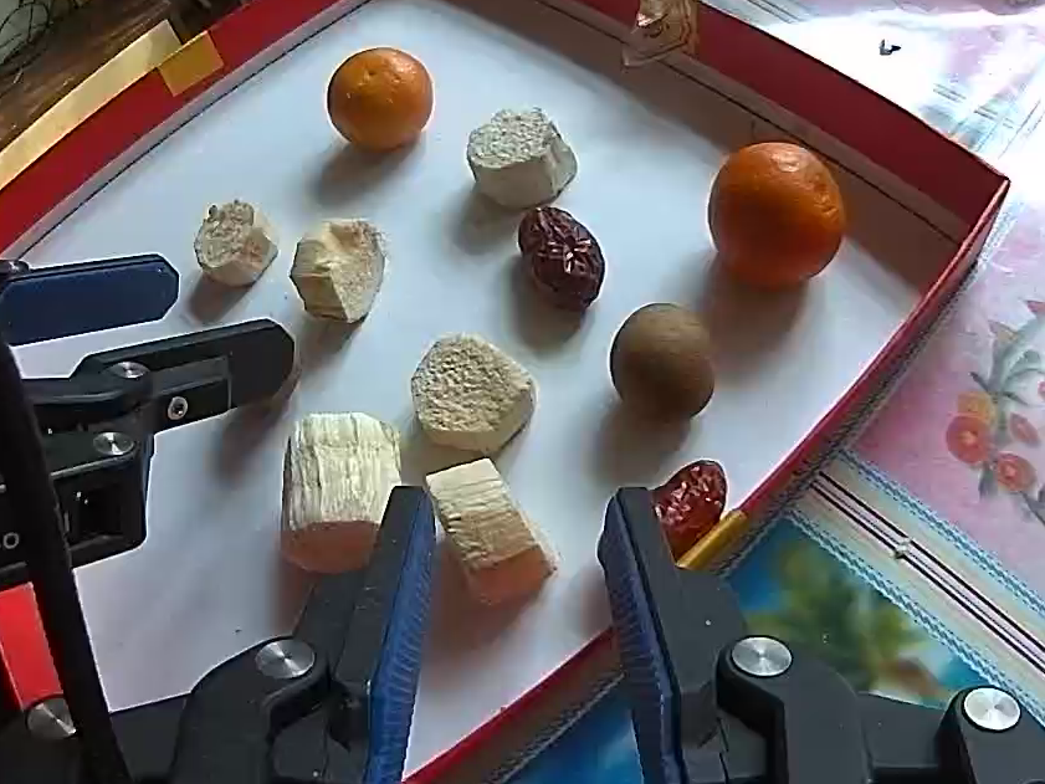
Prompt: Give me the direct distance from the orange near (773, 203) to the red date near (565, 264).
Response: roughly 5.2cm

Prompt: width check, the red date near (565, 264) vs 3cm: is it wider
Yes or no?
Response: no

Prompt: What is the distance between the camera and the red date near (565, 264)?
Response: roughly 18.5cm

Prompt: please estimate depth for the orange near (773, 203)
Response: roughly 16.7cm

